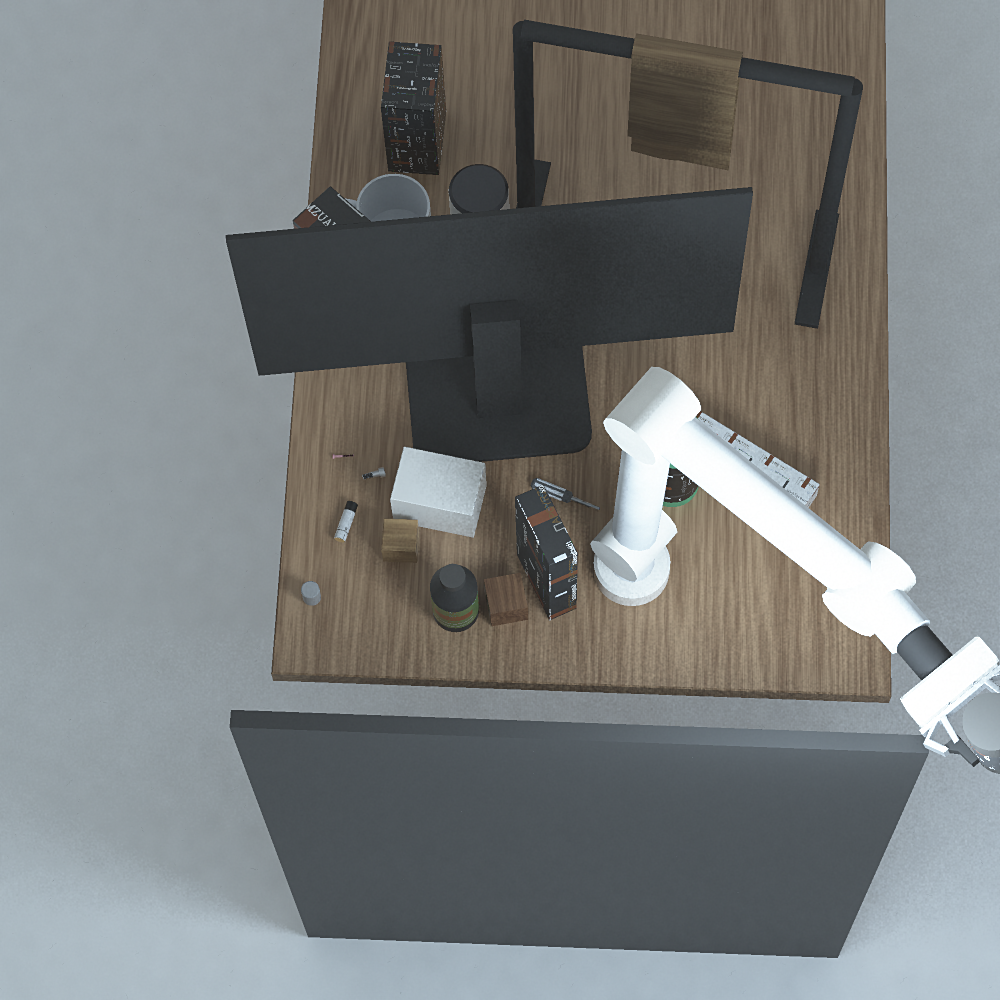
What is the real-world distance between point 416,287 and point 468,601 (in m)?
0.382

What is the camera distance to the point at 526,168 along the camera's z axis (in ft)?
11.002

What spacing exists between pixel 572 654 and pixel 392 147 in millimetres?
690

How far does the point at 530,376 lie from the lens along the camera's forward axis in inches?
134.15

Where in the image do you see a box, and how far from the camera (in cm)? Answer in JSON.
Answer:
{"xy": [546, 552], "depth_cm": 312.8}

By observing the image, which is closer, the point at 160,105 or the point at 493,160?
the point at 493,160

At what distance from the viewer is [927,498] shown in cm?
417.9

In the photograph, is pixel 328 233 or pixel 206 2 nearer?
pixel 328 233

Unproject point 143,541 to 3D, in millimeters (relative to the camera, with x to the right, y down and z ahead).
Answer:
(-540, 63, 4177)

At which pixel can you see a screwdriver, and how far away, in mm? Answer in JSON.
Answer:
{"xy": [561, 493], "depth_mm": 3343}

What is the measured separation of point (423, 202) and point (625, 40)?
1.555 feet

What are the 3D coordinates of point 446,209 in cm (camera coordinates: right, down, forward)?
(-6.8, -36.9, 350.6)

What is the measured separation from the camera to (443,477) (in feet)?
10.794

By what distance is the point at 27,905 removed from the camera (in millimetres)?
3973

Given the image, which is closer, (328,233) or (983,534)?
(328,233)

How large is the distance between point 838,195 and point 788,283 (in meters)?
0.222

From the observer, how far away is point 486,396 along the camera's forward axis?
3.329 meters

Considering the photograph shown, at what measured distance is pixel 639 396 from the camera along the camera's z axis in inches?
111.82

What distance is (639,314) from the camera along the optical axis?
3.216m
